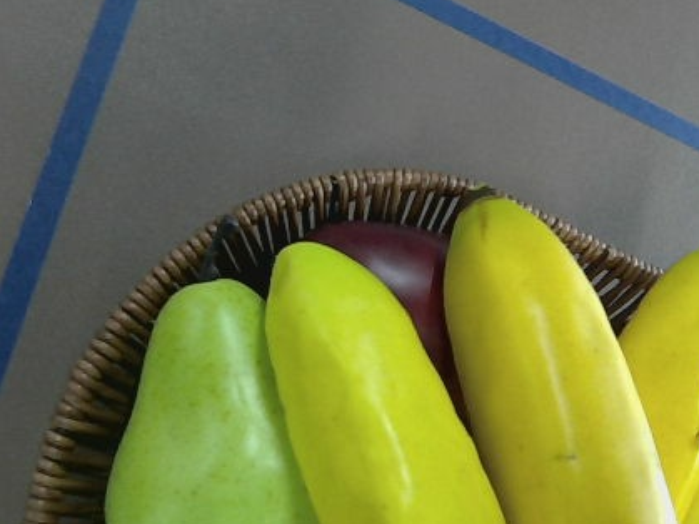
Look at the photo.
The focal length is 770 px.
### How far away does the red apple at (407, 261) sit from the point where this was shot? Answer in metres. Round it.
Approximately 0.22 m.

